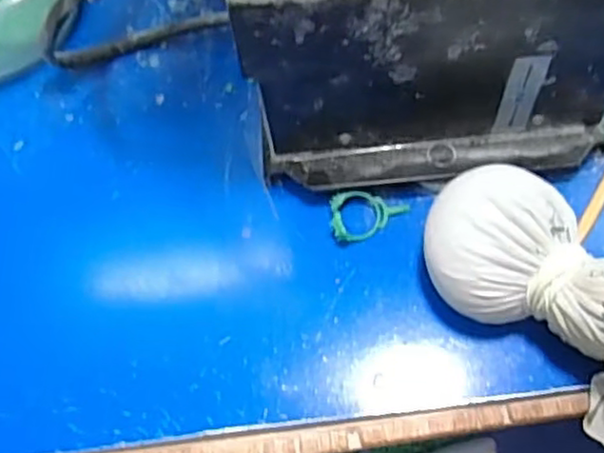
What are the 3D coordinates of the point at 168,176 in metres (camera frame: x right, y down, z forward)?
(-0.061, -0.024, 0.325)

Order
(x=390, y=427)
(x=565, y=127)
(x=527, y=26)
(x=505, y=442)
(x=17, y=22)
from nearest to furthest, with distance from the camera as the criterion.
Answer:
(x=527, y=26) < (x=390, y=427) < (x=565, y=127) < (x=17, y=22) < (x=505, y=442)

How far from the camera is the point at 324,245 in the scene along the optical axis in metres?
0.30

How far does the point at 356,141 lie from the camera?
296 millimetres

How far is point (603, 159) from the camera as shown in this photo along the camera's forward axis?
0.30m

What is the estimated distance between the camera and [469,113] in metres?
0.29

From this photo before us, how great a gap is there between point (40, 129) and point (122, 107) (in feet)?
0.13

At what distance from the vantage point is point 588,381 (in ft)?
0.86

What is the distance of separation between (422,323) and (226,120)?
13.8 centimetres

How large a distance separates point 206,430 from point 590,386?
151 millimetres

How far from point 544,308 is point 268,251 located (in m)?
0.12

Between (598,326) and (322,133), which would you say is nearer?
(598,326)

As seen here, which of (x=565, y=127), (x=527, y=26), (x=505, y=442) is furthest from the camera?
(x=505, y=442)

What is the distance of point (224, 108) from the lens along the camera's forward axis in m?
0.34

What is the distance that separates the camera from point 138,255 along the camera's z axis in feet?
1.00

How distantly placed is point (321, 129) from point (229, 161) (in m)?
0.06

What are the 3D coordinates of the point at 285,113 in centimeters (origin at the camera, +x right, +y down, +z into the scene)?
(-0.6, -4.6, 27.6)

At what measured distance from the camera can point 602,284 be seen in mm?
234

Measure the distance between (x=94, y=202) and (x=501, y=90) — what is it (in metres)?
0.19

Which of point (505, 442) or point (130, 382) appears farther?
point (505, 442)

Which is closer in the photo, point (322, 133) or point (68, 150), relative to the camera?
point (322, 133)

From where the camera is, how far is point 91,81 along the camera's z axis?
35.2cm

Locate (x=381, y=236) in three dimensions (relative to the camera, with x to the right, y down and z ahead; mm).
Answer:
(36, 4, 299)
